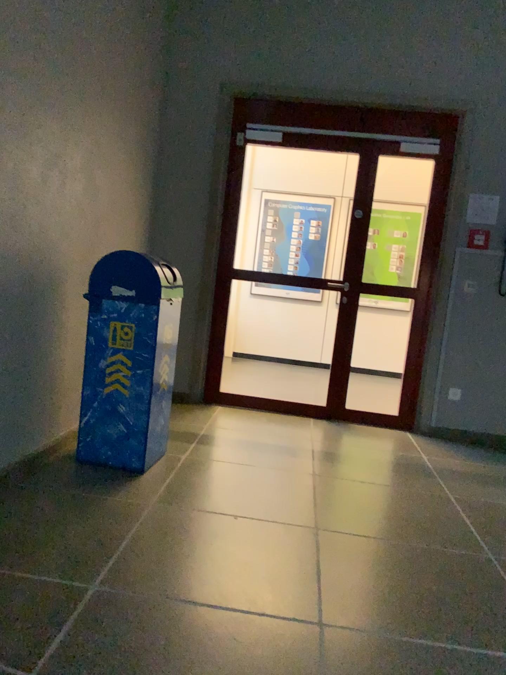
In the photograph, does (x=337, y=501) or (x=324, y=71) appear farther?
(x=324, y=71)

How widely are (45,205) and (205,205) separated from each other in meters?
1.94

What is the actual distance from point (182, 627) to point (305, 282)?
123 inches

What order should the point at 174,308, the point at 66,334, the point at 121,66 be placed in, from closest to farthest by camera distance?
the point at 174,308, the point at 66,334, the point at 121,66

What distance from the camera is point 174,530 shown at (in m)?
2.22

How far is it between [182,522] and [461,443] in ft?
8.18

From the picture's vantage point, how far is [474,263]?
13.6ft

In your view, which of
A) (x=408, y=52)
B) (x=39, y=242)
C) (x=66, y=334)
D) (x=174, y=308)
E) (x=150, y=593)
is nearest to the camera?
(x=150, y=593)

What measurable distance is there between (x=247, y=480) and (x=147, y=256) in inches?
80.8

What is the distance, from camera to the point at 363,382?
4391 millimetres

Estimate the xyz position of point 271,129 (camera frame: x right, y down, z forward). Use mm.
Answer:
(147, -1521, 4242)

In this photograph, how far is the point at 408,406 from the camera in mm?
4305

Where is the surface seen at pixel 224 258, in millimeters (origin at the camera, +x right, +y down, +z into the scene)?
(-219, -559, 4367)

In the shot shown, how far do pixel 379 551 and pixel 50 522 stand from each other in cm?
131

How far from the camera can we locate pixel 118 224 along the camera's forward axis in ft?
11.6

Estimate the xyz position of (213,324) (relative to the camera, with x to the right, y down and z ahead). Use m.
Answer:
(-0.30, -0.05, 4.39)

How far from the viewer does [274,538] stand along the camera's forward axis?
88.3 inches

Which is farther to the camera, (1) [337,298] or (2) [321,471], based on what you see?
(1) [337,298]

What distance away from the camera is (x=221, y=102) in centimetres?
430

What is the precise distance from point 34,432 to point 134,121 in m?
2.11

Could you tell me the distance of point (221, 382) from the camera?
14.7 feet

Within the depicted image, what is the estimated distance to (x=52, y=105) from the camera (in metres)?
2.51

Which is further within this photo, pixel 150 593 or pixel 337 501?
pixel 337 501
